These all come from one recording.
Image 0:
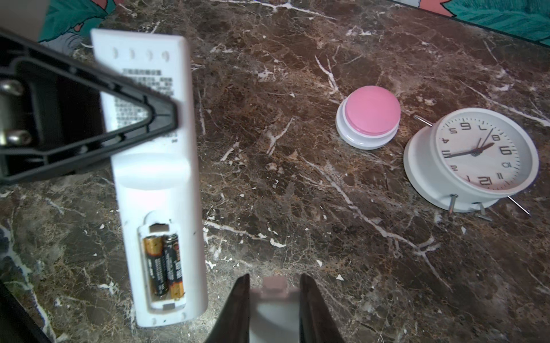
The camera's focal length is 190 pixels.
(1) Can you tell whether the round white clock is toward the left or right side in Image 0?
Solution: right
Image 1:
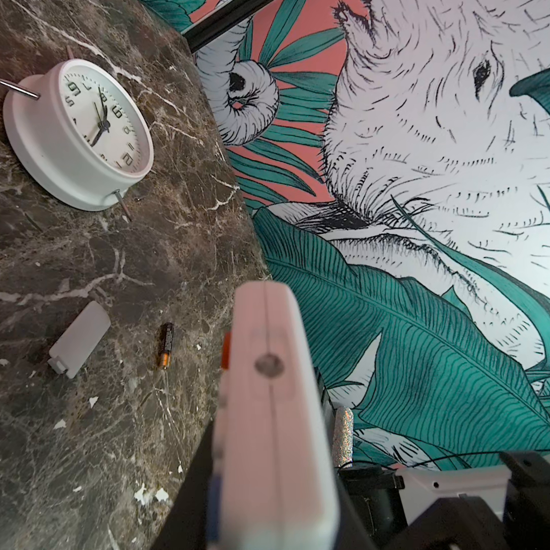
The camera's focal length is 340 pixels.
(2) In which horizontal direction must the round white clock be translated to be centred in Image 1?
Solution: right
